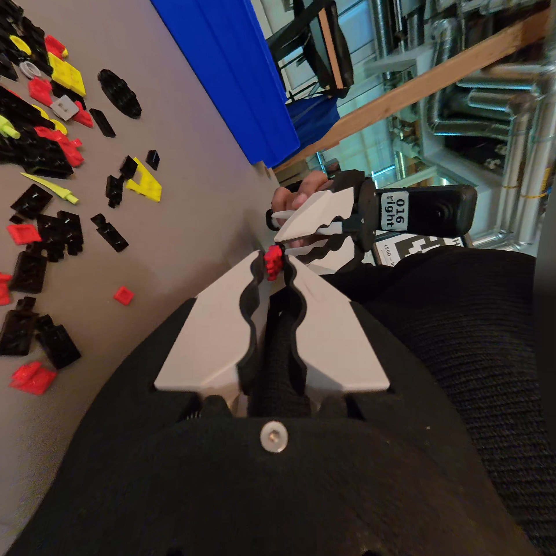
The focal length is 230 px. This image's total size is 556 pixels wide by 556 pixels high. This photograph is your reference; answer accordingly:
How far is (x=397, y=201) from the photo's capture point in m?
0.237

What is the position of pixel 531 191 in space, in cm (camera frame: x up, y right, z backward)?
(78.0, 229.3, -211.2)

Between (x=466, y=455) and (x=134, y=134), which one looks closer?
(x=466, y=455)

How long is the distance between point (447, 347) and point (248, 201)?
0.322 meters

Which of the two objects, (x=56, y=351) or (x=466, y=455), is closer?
(x=466, y=455)

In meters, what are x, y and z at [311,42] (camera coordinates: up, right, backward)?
(1.696, 0.239, -1.682)

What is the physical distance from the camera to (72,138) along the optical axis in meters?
0.135

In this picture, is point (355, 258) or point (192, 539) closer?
point (192, 539)

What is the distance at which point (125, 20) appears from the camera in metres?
0.221

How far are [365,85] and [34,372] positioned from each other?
256.04 inches

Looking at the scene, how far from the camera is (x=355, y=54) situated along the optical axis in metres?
4.937

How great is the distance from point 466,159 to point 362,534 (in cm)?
437.2

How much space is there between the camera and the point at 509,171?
7.413 ft

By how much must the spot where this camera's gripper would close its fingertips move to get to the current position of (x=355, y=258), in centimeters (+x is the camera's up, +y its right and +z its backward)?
(0.5, 7.7, -8.0)

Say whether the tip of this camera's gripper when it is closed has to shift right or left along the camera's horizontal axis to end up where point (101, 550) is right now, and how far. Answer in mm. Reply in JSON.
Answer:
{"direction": "left", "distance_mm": 28}

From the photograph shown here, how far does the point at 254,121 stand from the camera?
0.394 meters

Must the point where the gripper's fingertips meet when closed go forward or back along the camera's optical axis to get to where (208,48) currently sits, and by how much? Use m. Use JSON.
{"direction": "forward", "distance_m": 0.164}

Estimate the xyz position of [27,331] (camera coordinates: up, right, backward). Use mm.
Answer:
(-20, -95, -89)

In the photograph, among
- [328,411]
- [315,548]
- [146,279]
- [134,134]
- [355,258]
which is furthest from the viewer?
[355,258]

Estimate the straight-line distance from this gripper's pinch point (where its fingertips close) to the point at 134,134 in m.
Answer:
0.153

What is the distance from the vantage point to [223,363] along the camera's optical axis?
7.0cm

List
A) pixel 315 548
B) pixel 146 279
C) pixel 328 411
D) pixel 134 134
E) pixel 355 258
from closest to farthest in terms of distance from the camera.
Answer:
1. pixel 315 548
2. pixel 328 411
3. pixel 146 279
4. pixel 134 134
5. pixel 355 258

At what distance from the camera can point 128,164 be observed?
16.2 cm

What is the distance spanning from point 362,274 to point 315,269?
24.3cm

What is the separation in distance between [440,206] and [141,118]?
0.269m

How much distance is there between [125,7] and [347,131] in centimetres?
276.2

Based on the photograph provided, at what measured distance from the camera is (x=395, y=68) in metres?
3.765
